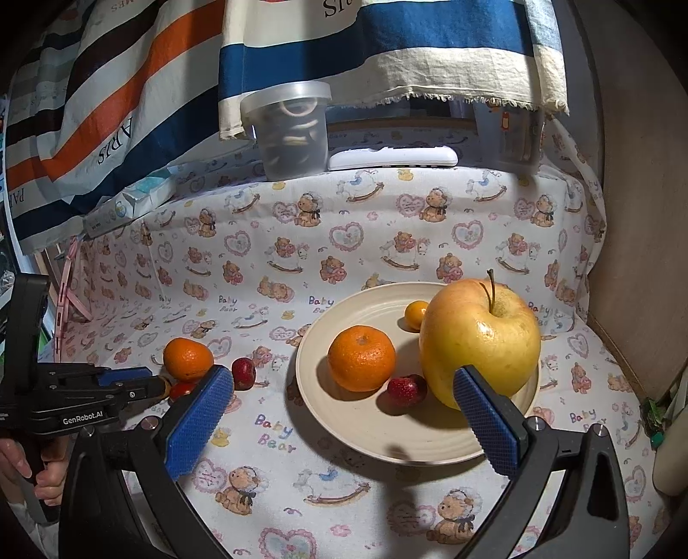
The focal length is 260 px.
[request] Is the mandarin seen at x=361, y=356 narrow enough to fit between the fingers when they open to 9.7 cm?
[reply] yep
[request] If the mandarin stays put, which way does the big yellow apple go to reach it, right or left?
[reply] left
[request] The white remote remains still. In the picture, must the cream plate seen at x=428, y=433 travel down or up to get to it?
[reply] up
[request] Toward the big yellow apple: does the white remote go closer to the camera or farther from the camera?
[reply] closer
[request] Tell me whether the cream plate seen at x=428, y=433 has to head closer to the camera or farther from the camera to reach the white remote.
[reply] farther
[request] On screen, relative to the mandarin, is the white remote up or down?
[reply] up
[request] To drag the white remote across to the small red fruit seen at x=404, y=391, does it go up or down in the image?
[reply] down
